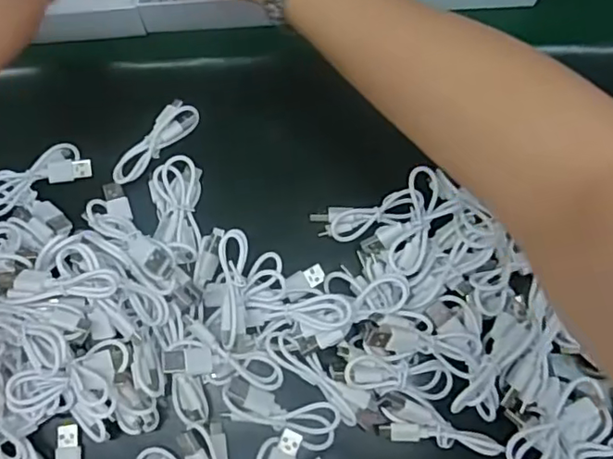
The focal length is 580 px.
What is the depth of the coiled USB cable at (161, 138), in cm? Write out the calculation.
Edges: (115, 183), (192, 106)
Real size: about 7.6 cm
Size in pixels = sqrt((192 - 115)^2 + (183 - 106)^2) = 109 px
Distance from the camera = focal length * real size / size in pixels = 580 * 7.6 / 109 = 40.4 cm
